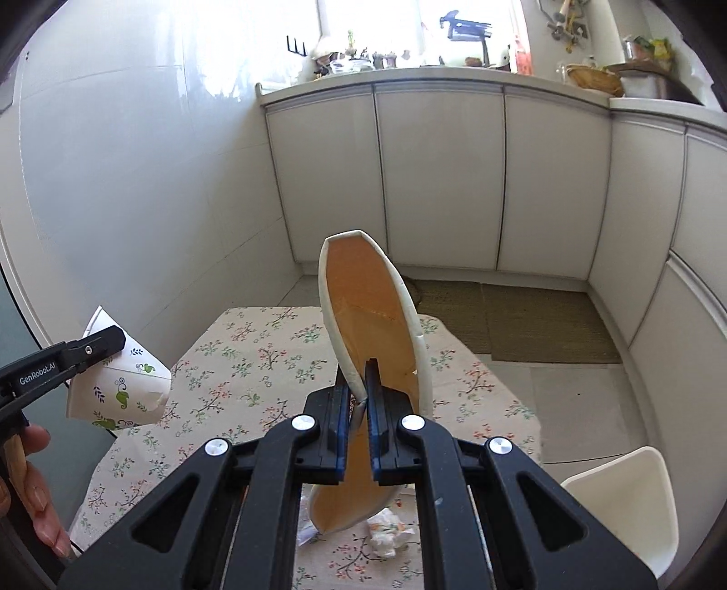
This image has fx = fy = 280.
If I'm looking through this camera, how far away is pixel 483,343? About 76.3 cm.
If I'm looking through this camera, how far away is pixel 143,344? About 49.4 cm.
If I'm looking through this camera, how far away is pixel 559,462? About 42.1 cm.
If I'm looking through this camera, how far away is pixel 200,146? About 58.4 cm.
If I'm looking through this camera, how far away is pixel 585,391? About 54.3 cm.
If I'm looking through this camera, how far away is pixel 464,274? About 99.3 cm.
